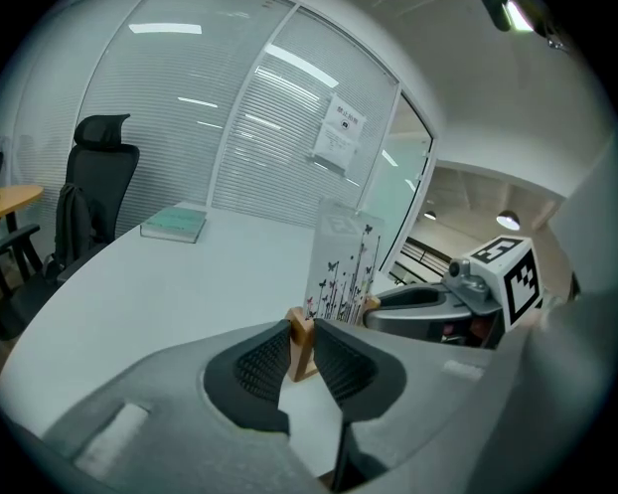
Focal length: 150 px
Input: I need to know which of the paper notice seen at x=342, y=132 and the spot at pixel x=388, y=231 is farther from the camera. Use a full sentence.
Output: As for the paper notice seen at x=342, y=132 and the spot at pixel x=388, y=231, the farther away is the spot at pixel x=388, y=231.
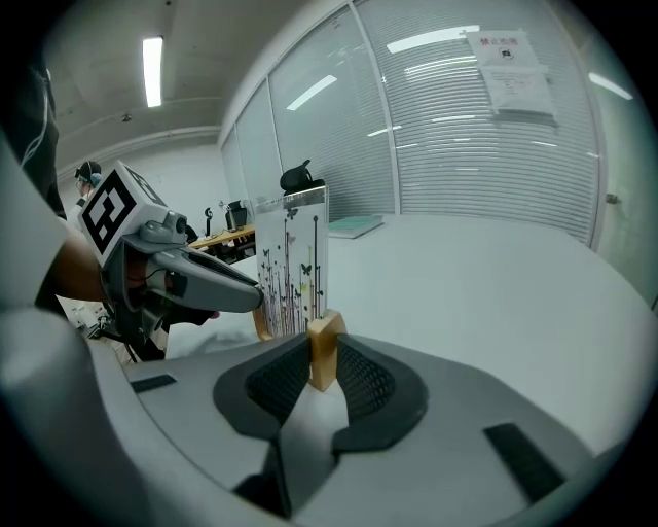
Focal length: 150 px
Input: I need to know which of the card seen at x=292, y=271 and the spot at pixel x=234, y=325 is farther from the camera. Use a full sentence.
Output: As for the card seen at x=292, y=271 and the spot at pixel x=234, y=325, the farther away is the spot at pixel x=234, y=325.
